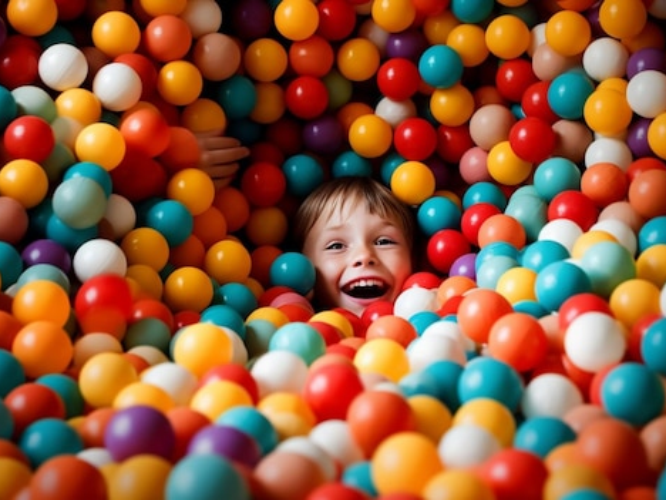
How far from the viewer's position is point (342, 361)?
160 centimetres

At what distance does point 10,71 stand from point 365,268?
866 mm

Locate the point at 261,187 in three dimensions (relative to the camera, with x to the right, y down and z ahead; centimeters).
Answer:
(-17, -15, 238)

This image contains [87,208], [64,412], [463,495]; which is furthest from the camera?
[87,208]

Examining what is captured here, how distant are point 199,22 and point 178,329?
726 mm

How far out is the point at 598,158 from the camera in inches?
83.7

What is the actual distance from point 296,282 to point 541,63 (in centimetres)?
74

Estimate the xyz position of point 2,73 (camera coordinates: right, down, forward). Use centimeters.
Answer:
(-66, -35, 202)

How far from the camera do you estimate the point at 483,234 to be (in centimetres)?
218

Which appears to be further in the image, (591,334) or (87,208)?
(87,208)

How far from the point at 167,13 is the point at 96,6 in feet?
0.50

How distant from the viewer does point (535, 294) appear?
183cm

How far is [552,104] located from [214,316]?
89cm

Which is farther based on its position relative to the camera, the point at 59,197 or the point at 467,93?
the point at 467,93

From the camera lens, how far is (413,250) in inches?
95.5

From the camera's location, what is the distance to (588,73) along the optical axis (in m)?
2.21

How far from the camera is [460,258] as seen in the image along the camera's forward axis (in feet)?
7.37

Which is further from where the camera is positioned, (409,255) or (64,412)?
(409,255)

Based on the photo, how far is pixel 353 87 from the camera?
2.52 meters

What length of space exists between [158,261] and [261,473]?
85 centimetres

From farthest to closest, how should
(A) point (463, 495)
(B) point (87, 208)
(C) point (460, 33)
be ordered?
(C) point (460, 33) > (B) point (87, 208) > (A) point (463, 495)

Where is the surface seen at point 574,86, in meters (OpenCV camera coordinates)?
(0.52, -0.35, 2.16)

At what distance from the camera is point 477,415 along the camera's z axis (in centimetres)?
139
